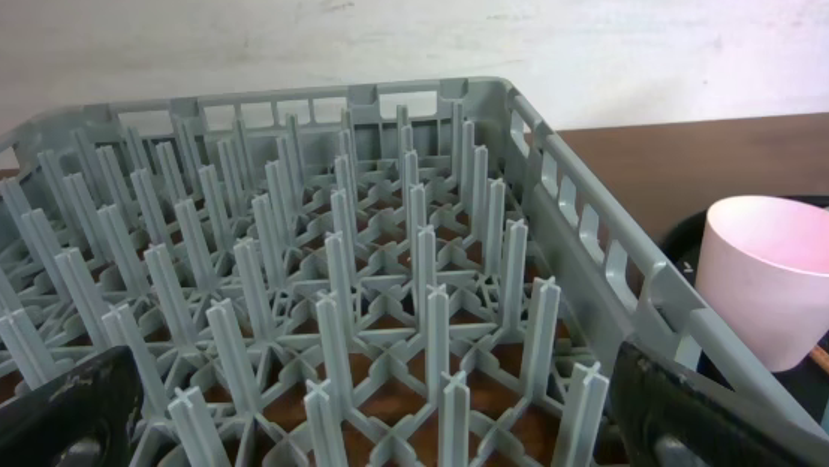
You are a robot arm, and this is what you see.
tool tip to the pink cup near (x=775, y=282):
25.3 cm
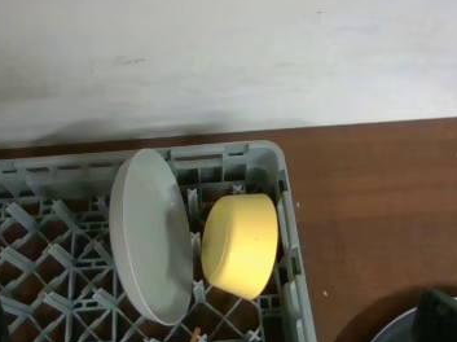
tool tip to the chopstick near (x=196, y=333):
42.1 cm
